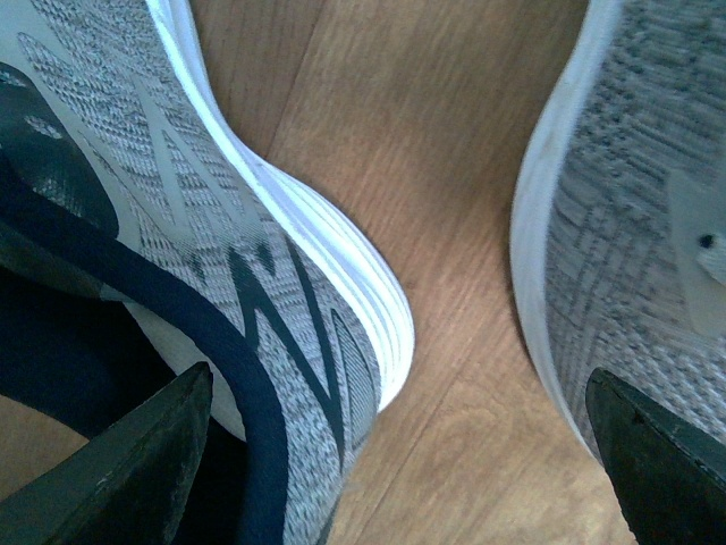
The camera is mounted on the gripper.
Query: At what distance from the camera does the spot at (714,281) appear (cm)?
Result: about 9.7 cm
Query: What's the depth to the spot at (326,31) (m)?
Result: about 0.156 m
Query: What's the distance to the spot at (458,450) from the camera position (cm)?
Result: about 19.6 cm
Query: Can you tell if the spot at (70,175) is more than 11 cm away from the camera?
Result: no
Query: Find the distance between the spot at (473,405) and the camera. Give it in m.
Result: about 0.189 m
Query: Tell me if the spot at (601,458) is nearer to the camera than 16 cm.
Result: yes
